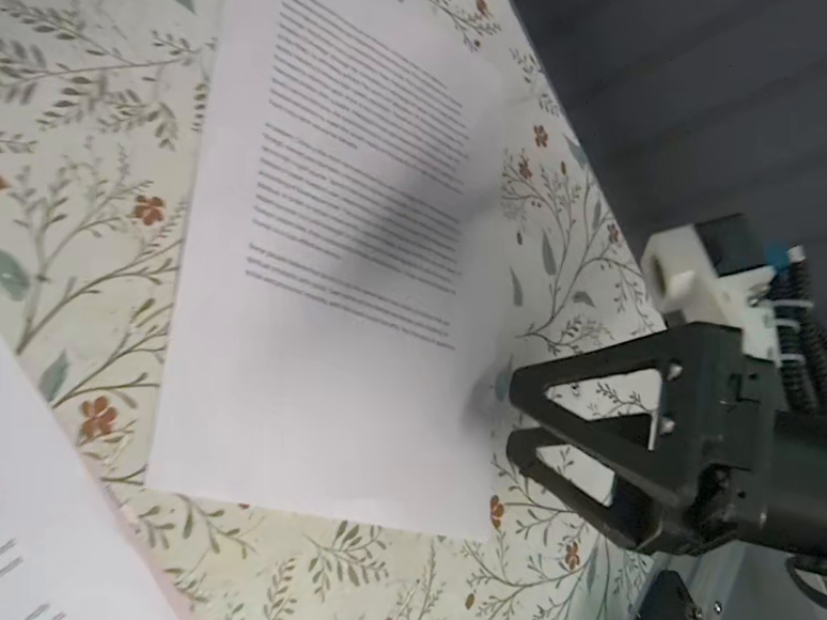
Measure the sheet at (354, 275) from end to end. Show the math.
Real size: about 29.1 cm
Opposite edges: (316, 513), (398, 6)
Size in pixels = sqrt((398 - 316)^2 + (513 - 6)^2) = 514 px
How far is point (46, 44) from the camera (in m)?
0.31
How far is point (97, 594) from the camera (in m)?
0.28
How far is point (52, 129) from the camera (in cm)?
30.2
